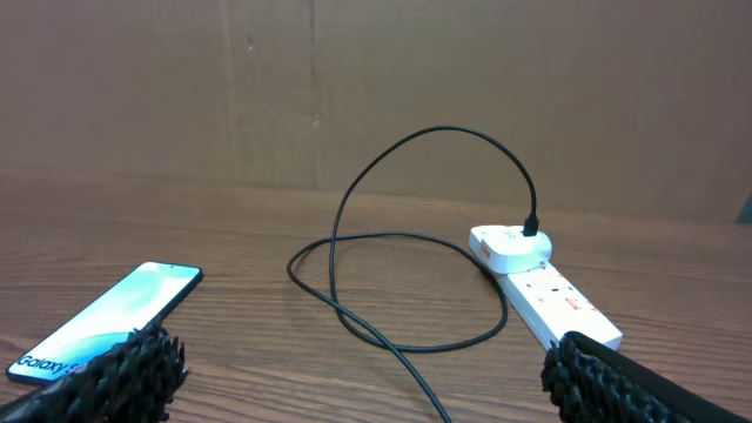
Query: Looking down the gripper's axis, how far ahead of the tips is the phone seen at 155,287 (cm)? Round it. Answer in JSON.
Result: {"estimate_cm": 25}
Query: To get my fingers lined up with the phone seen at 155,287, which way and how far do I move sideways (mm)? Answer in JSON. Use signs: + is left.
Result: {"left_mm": 224}
